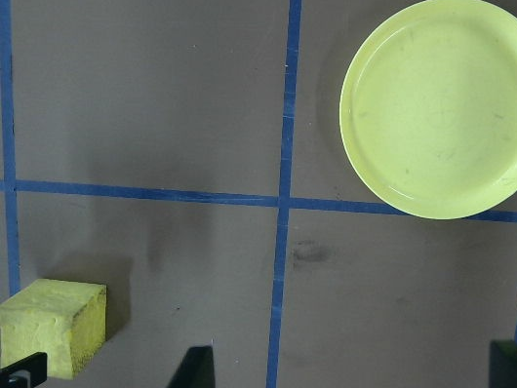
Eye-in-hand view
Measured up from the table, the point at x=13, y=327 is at 5.9 centimeters.
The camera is 39.9 centimeters above the table.
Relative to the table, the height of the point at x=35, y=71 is 0.0 centimeters.
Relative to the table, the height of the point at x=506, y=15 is 1.5 centimeters.
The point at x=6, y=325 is 5.9 centimeters above the table.
